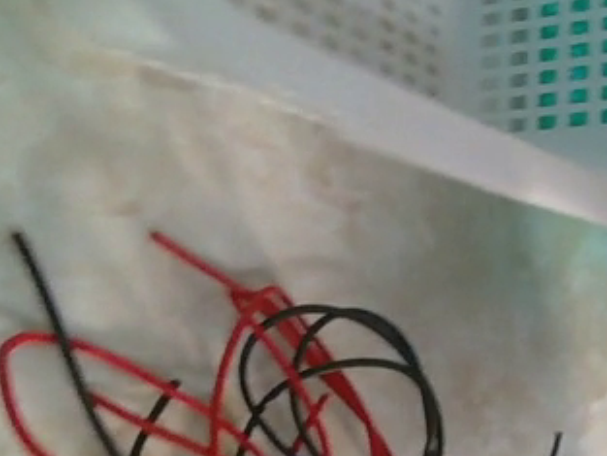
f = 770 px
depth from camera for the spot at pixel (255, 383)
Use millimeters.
274 mm
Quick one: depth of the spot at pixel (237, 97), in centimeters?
28.2 cm
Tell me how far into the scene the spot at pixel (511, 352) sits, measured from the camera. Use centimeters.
38.5 cm
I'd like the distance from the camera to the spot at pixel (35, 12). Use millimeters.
236 mm
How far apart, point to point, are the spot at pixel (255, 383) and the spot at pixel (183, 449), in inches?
1.4 in
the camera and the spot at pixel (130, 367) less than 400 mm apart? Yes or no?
yes
